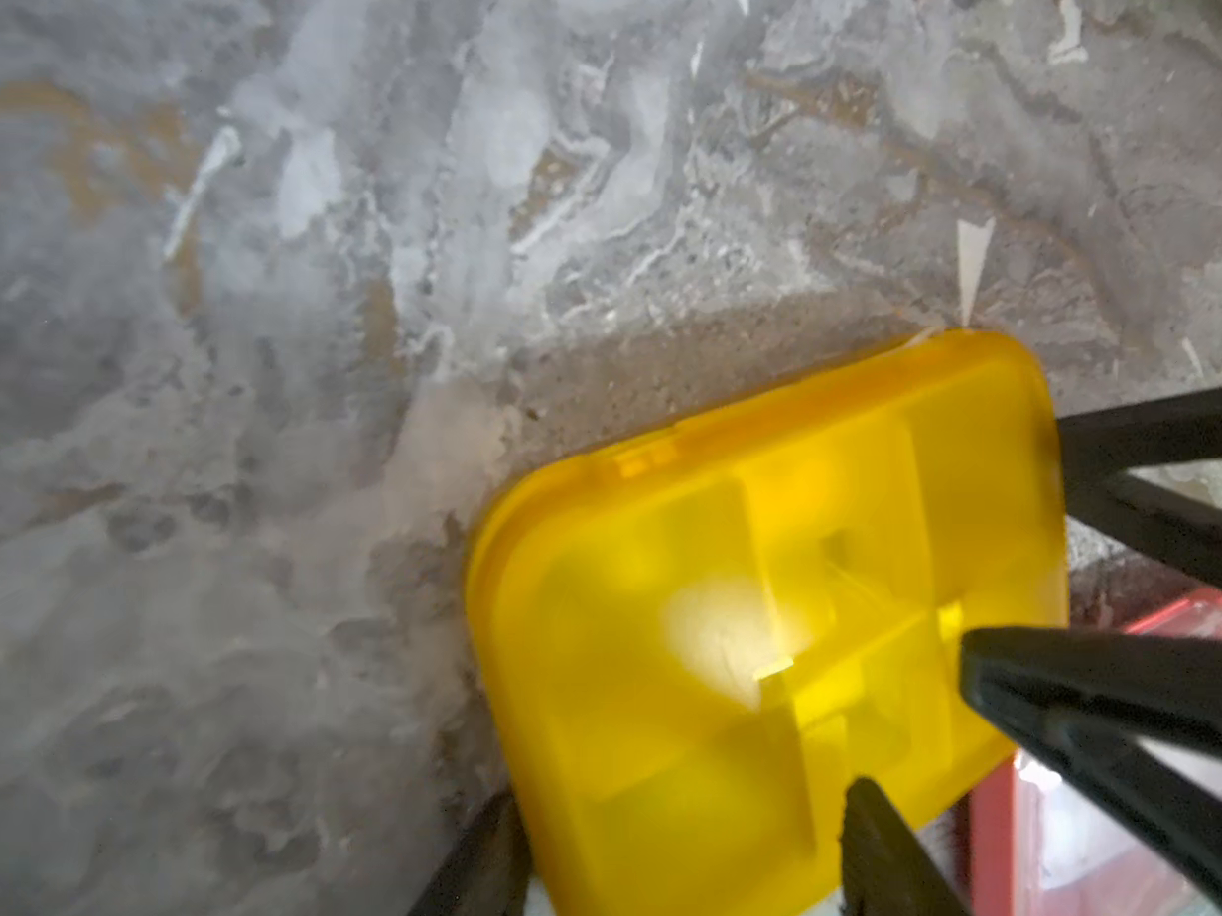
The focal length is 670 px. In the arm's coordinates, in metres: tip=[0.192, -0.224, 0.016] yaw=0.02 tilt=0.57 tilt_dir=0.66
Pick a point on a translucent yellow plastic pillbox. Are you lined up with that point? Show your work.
Translucent yellow plastic pillbox: pixel (734, 580)
Spot straight below the gripper: (681, 812)
Error right in the image ≈ 0.004 m
Error up in the image ≈ 0.034 m
Image right, in the arm's axes = (cos(yaw), sin(yaw)) = (cos(0.02), sin(0.02)) = (1.000, 0.020)
Image up, in the arm's axes = (-sin(yaw), cos(yaw)) = (-0.020, 1.000)
Move = error right × image right + error up × image up = 0.004 × (1.000, 0.020) + 0.034 × (-0.020, 1.000) = (0.003, 0.034) m
Target = tip + move = (0.192, -0.224) + (0.003, 0.034) = (0.195, -0.190) m
Distance to move = √(0.003² + 0.034²) = 0.034 m
Lined up (within 0.02 m)? 0.034 ≥ 0.02, so no
